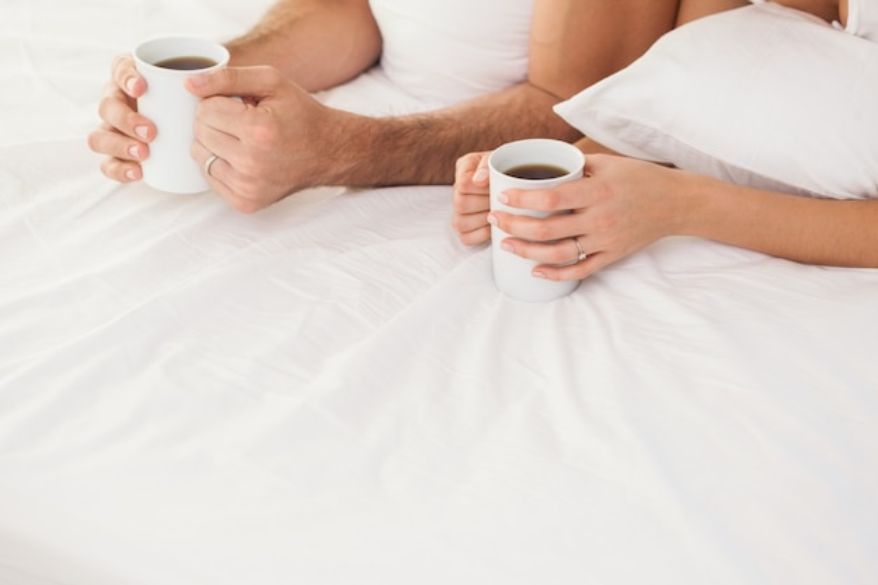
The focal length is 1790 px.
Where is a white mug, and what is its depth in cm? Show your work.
Location: (502, 181)
Opposite edges: (521, 299), (535, 139)
Span in pixels = √((535 - 521)² + (299 - 139)²) = 161 px
True span ≈ 12.5 cm
Depth = focal length × true span / span in pixels = 1790 × 12.5 / 161 = 139.0 cm
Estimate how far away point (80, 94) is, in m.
1.664
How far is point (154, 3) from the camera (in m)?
1.842
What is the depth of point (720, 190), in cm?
142.7
